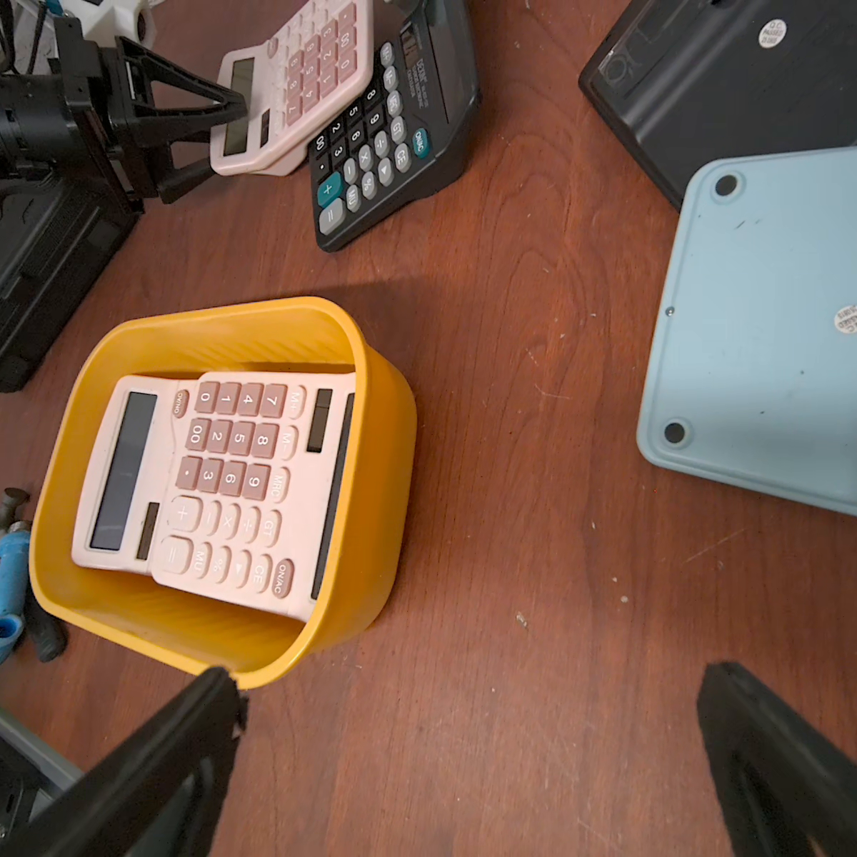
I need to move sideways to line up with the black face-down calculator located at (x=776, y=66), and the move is 11.7 centimetres right.
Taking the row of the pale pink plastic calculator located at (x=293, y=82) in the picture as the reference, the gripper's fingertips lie below it.
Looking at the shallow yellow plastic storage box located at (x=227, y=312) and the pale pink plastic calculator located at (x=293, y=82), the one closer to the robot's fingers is the shallow yellow plastic storage box.
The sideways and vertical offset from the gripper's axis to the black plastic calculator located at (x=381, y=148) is 5.9 centimetres left and 9.5 centimetres up.
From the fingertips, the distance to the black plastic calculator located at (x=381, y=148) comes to 29.3 centimetres.
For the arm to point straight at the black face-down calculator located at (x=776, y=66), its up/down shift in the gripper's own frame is 11.9 centimetres up.
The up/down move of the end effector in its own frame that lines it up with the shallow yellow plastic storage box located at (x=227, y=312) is 2.2 centimetres up.
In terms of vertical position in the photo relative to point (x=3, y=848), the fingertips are further up.
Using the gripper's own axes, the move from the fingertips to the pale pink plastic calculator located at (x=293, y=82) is 12.8 centimetres left, 13.4 centimetres up and 33.1 centimetres forward.
